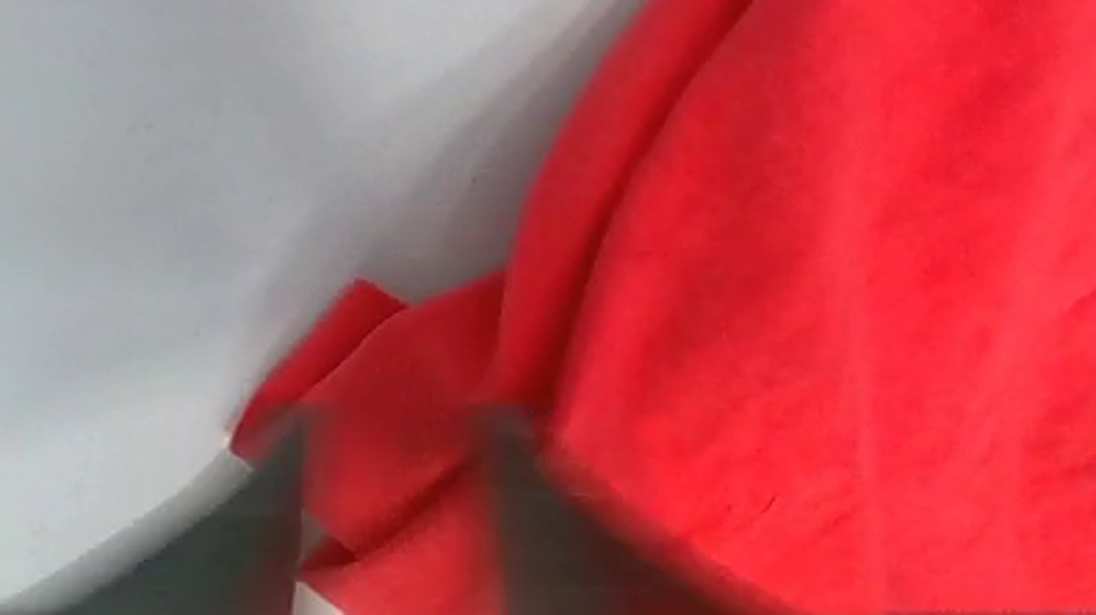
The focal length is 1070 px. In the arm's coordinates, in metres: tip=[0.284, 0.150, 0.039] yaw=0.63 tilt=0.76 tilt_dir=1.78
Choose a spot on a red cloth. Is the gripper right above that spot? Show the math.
Red cloth: at (887, 292)
Spot straight below the gripper: (345, 370)
Gap right in the picture ~ 0.104 m
Gap up in the picture ~ 0.006 m
Picture right, in the arm's axes = (cos(yaw), sin(yaw)) = (cos(0.63), sin(0.63)) = (0.808, 0.589)
Picture up, in the arm's axes = (-sin(yaw), cos(yaw)) = (-0.589, 0.808)
Move = gap right * picture right + gap up * picture up = 0.104 * (0.808, 0.589) + 0.006 * (-0.589, 0.808) = (0.080, 0.066) m
New position = tip + move = (0.284, 0.150) + (0.080, 0.066) = (0.364, 0.216) m
Length of the move = sqrt(0.080**2 + 0.066**2) = 0.104 m
Lined up (within 0.02 m)? 0.104 >= 0.02, so no
